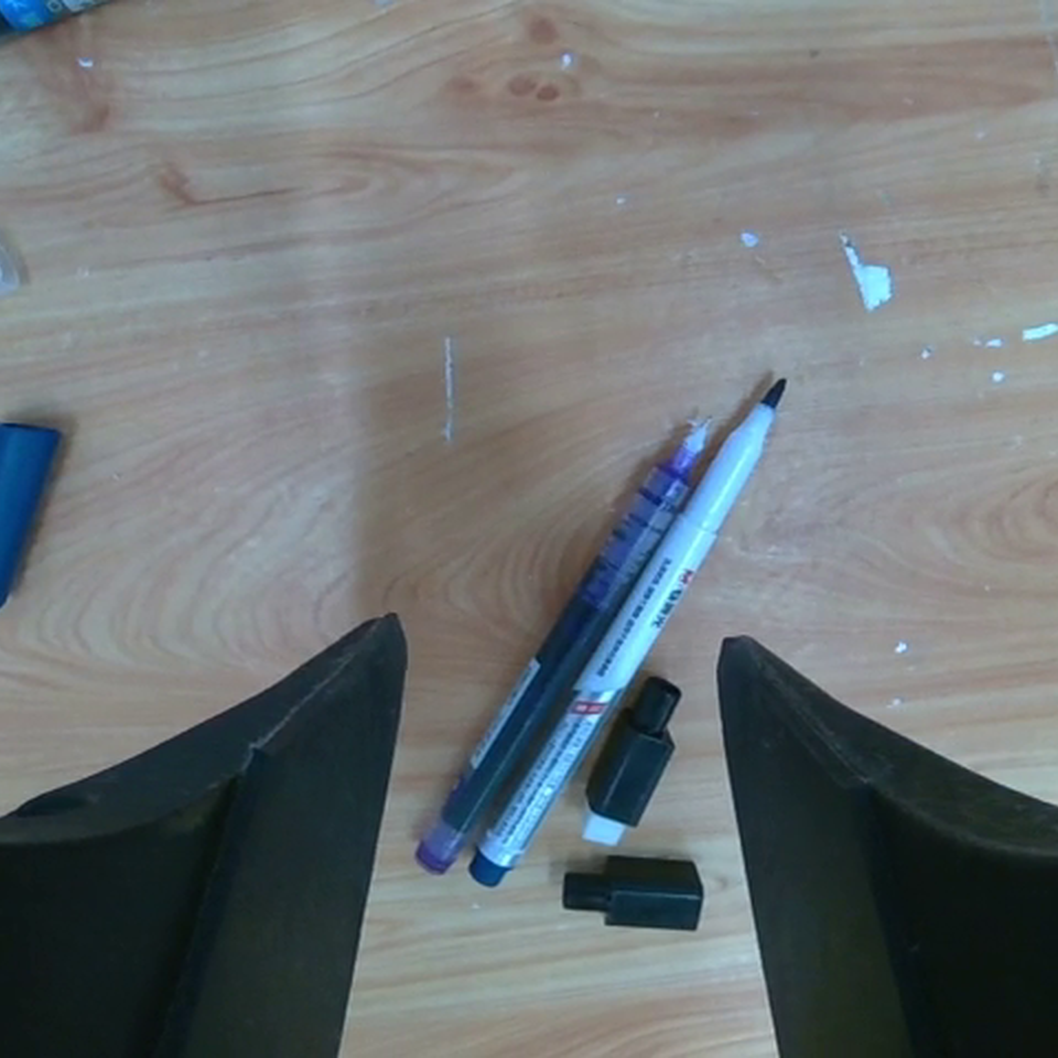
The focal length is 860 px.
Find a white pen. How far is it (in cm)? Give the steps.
Pixel: (666, 578)
Opposite edges: (484, 882), (783, 380)
Size in the image = √((783 − 484)² + (882 − 380)²) = 584 px
True size ≈ 13.4 cm
Depth = focal length × true size ÷ size in the image = 860 × 13.4 ÷ 584 = 19.7 cm
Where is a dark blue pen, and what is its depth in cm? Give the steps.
Pixel: (598, 596)
Opposite edges: (426, 869), (706, 428)
Size in the image = √((706 − 426)² + (869 − 428)²) = 522 px
True size ≈ 12.1 cm
Depth = focal length × true size ÷ size in the image = 860 × 12.1 ÷ 522 = 19.9 cm
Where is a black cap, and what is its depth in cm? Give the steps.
Pixel: (646, 893)
Opposite edges: (565, 888), (701, 896)
Size in the image = √((701 − 565)² + (896 − 888)²) = 136 px
True size ≈ 3.3 cm
Depth = focal length × true size ÷ size in the image = 860 × 3.3 ÷ 136 = 20.9 cm
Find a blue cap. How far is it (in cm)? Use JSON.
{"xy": [5, 486], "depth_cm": 17.2}
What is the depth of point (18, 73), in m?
0.163
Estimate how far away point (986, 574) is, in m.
0.204
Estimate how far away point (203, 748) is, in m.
0.091
